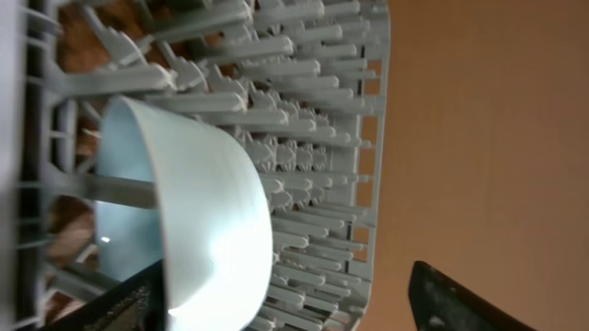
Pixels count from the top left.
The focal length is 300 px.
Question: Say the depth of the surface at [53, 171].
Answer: about 0.156 m

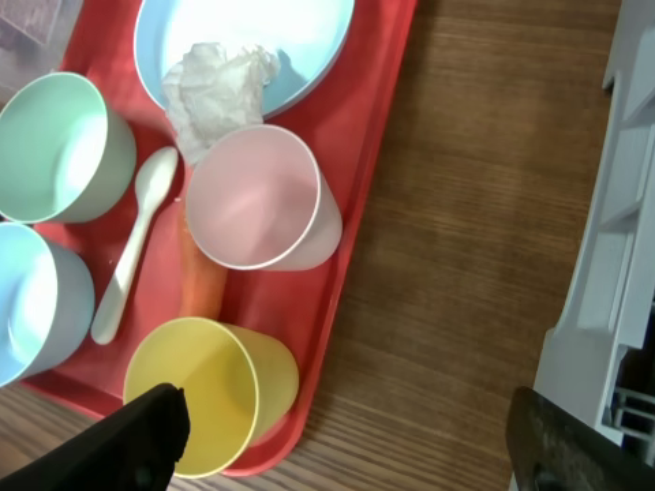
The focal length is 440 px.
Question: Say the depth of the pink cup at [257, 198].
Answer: about 0.289 m

